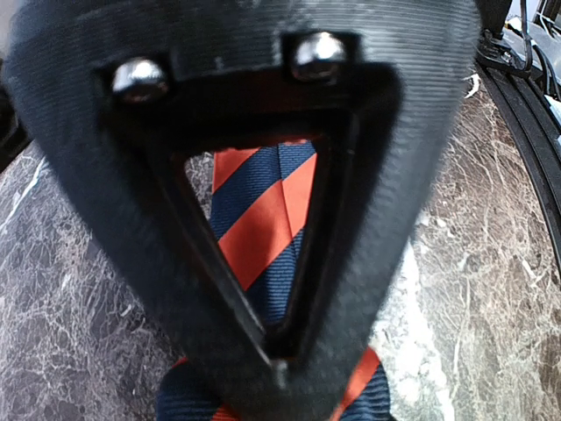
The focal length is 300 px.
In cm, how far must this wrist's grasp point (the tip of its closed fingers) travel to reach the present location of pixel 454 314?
7.7

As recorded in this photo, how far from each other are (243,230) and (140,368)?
7.2cm

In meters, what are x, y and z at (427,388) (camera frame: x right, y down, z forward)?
(0.060, 0.068, 0.092)

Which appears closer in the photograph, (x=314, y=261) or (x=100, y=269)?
(x=314, y=261)

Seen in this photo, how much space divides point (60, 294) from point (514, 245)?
0.758ft

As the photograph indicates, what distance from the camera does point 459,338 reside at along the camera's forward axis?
10.1 centimetres

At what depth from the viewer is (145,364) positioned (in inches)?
4.01

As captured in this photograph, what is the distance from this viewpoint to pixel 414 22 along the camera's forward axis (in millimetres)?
29

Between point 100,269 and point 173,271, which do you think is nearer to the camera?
point 173,271

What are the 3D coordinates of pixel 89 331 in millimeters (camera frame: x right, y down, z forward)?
(-81, 53, 108)

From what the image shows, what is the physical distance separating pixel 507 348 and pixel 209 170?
17.0cm

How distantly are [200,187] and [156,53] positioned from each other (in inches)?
4.75

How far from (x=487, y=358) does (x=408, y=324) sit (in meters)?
0.042

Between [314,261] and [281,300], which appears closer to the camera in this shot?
[314,261]

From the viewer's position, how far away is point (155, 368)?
0.331ft

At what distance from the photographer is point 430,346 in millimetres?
101

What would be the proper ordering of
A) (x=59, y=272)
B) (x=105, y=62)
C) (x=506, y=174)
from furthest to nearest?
(x=506, y=174) > (x=59, y=272) > (x=105, y=62)

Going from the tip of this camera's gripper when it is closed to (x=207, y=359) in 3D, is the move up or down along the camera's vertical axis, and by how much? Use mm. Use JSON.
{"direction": "up", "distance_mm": 30}

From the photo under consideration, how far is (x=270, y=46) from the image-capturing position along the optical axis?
0.103 feet

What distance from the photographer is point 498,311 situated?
0.105 meters

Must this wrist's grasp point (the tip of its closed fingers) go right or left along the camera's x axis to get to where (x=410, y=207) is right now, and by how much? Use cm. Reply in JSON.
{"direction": "right", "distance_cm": 1.7}

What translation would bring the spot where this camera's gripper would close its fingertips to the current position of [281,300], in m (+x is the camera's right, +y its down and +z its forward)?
(0.001, -0.022, 0.013)

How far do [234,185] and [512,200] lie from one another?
6.18 inches

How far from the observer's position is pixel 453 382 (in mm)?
91

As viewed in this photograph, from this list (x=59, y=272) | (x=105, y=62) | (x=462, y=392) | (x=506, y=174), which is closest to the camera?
(x=105, y=62)

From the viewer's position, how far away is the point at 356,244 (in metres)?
0.041

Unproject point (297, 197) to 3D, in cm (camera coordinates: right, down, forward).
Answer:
(1.1, -0.6, 13.1)
